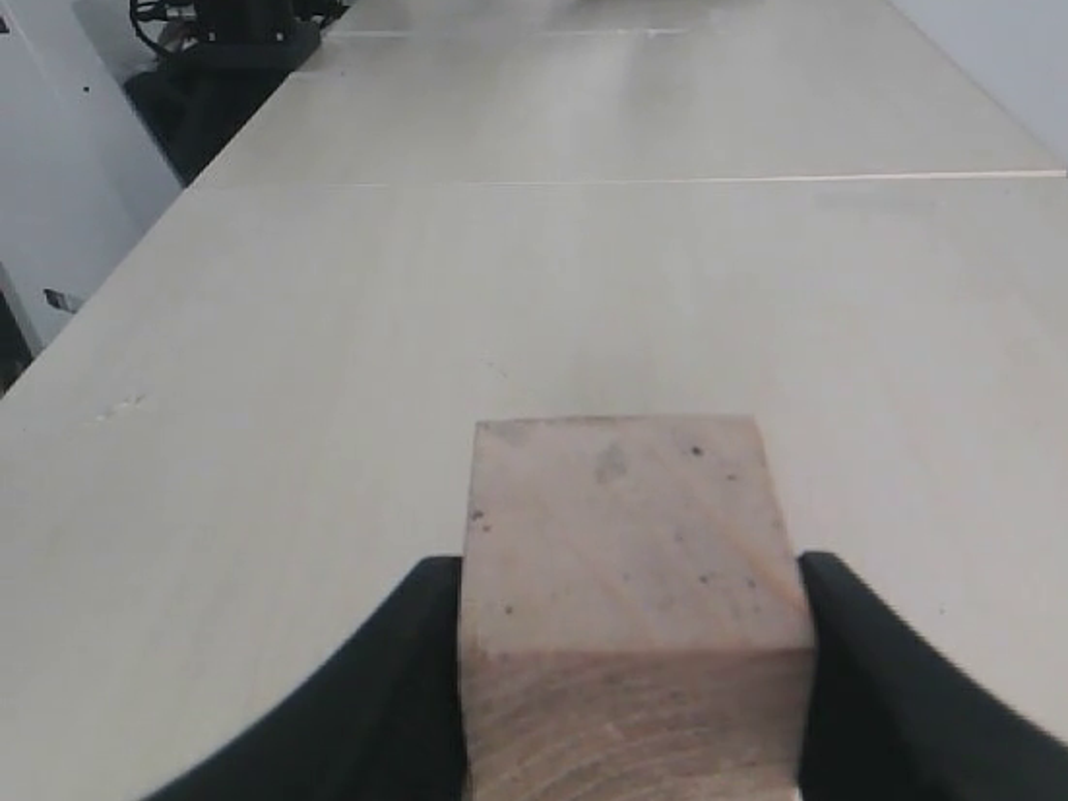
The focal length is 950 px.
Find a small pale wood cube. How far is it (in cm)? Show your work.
Pixel: (640, 635)
Opposite edges: (460, 638), (810, 635)
Span in pixels = √((810 - 460)² + (638 - 635)²) = 350 px
Actual span ≈ 3.4 cm
Depth = focal length × actual span / span in pixels = 950 × 3.4 / 350 = 9.2 cm
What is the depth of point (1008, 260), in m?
0.640
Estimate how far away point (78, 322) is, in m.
0.608
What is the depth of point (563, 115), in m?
0.896
